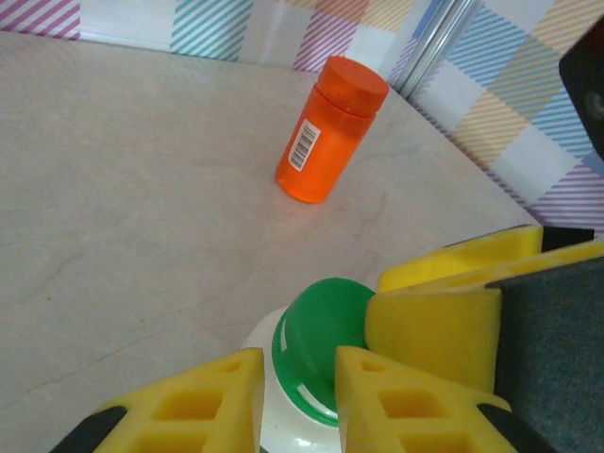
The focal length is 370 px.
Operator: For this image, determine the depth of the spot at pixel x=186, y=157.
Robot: 300 mm
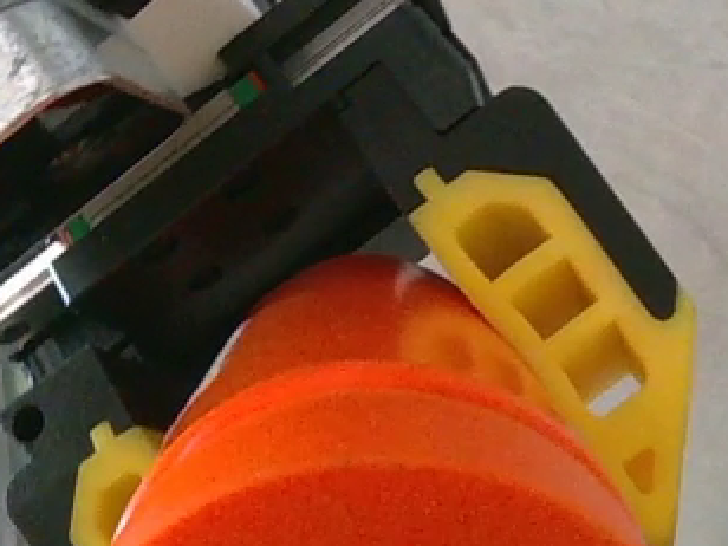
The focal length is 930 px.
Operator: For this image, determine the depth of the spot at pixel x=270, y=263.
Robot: 157 mm
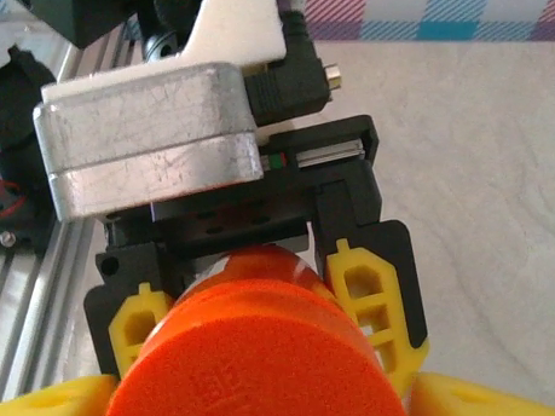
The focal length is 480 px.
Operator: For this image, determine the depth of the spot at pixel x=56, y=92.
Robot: 88 mm
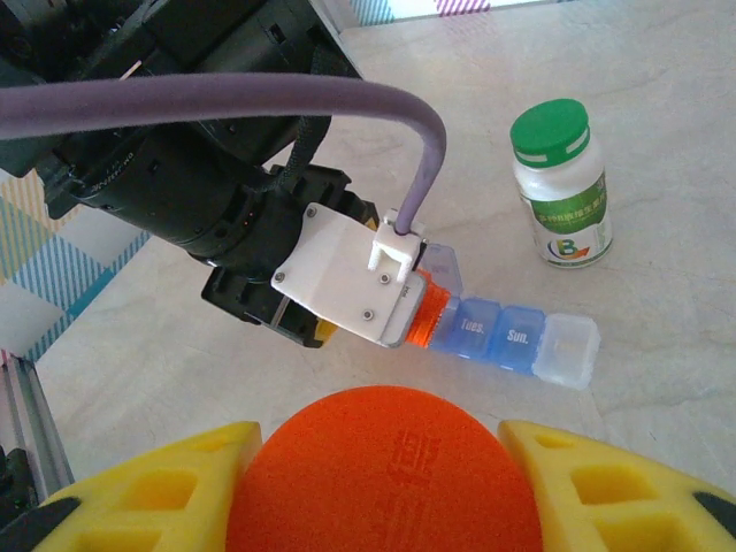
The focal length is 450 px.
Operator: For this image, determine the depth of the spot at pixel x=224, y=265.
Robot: 236 mm
